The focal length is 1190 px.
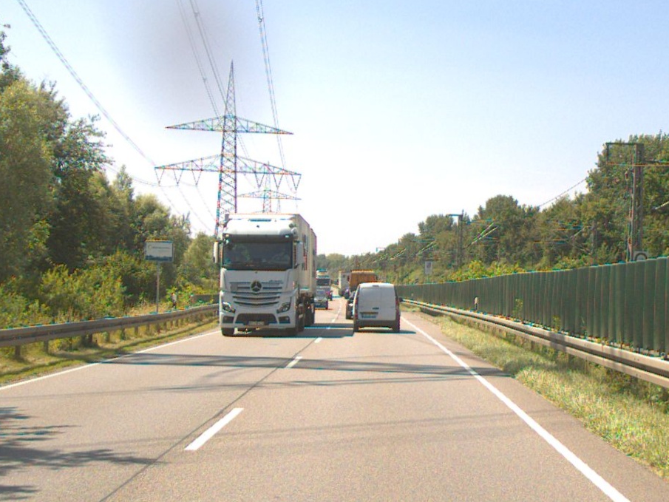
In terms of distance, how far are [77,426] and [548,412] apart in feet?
19.5

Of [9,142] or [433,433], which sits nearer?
[433,433]

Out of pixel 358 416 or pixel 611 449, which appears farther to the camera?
pixel 358 416

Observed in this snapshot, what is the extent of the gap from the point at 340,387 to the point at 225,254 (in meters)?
22.1

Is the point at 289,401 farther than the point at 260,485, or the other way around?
the point at 289,401

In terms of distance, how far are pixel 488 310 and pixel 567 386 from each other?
23140mm

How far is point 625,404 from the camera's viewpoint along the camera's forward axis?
594 inches

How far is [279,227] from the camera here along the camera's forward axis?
133 feet

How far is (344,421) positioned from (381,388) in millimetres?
4948

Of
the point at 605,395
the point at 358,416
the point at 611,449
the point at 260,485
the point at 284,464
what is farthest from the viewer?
the point at 605,395

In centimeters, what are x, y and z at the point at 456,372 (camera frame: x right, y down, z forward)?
(232, 222, 2259)

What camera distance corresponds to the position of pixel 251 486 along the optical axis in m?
9.38

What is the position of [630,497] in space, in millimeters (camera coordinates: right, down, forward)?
(2240, 1780, 8854)

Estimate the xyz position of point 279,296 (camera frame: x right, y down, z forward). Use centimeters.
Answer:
(-182, 144, 4000)

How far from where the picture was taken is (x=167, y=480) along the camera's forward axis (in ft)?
31.6

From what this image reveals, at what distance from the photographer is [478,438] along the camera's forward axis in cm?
1241

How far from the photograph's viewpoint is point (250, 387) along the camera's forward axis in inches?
730

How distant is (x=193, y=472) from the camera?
1001 centimetres

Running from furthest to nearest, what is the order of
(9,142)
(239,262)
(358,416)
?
1. (9,142)
2. (239,262)
3. (358,416)

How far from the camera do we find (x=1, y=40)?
53460 mm

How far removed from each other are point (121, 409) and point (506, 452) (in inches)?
231

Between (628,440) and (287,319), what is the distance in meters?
29.0

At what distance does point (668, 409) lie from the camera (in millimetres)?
14271
